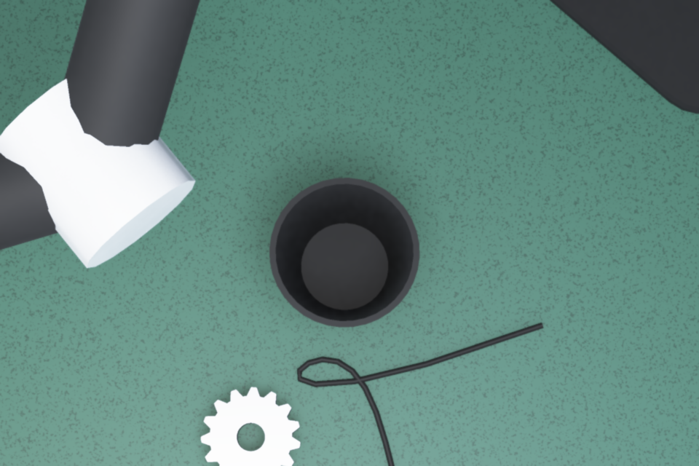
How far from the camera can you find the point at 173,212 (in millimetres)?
1134

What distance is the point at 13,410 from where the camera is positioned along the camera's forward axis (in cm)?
112.3

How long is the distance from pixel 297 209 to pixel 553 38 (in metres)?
0.18

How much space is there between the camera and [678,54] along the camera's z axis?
1.13 m

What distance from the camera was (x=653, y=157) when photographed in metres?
1.14

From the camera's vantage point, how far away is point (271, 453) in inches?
43.47

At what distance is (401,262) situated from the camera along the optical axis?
3.570 feet

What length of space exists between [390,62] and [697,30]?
0.16m

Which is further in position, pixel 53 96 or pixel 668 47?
pixel 668 47

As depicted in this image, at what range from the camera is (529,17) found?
3.759 ft

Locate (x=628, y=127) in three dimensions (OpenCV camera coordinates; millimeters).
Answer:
(144, -55, 1139)

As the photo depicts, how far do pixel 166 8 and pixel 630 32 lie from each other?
36.1 centimetres

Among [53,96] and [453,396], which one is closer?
[53,96]

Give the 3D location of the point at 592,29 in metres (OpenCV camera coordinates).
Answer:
(0.125, -0.104, 1.135)

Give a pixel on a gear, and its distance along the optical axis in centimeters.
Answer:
(245, 416), 110.6 centimeters

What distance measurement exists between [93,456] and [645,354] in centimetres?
28.5

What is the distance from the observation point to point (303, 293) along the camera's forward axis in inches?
43.36
